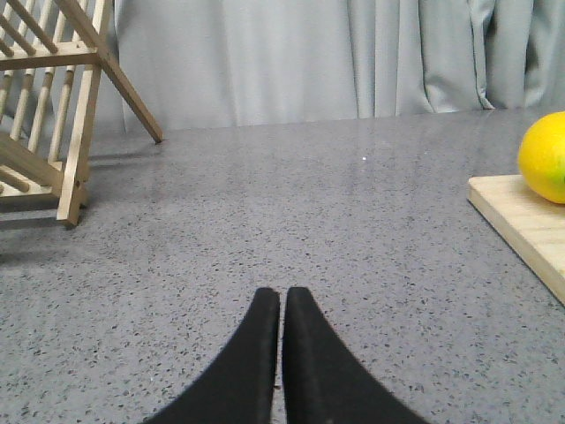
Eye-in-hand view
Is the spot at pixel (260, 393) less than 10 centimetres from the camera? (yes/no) yes
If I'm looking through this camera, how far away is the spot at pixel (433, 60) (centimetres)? about 66.0 centimetres
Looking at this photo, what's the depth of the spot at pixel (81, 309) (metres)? about 0.277 metres
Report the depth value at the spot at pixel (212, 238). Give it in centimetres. about 35.3 centimetres
